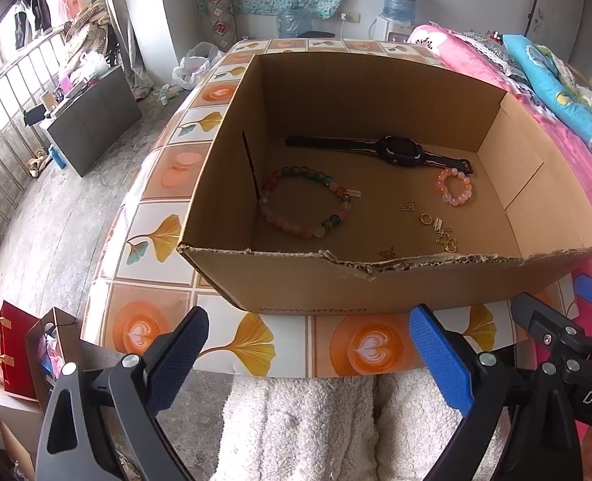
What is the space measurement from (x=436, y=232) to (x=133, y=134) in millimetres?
1550

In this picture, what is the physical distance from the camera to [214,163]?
0.13 meters

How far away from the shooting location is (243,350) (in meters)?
0.18

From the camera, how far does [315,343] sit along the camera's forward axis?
18.0 cm

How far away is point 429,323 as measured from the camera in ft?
0.29

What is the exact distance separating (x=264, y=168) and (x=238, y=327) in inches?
6.54

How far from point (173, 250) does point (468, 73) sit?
2.407 feet

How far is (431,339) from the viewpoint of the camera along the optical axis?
84 millimetres

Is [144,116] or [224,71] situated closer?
[224,71]

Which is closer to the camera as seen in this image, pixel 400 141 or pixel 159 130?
pixel 400 141

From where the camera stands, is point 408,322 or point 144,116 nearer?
point 408,322

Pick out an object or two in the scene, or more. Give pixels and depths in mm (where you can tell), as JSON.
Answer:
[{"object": "tiled table", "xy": [159, 232], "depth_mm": 233}, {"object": "multicolored bracelet", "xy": [305, 206]}]

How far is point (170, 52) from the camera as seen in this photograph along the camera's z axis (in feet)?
3.91

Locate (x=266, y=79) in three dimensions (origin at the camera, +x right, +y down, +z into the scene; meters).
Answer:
(-0.033, -0.170, 0.226)

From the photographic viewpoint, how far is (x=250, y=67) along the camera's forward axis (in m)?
0.18

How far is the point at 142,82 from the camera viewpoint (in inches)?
51.80

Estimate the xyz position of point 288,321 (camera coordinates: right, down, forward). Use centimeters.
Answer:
(-0.6, 6.3, 19.0)

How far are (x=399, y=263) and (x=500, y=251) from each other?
210 millimetres
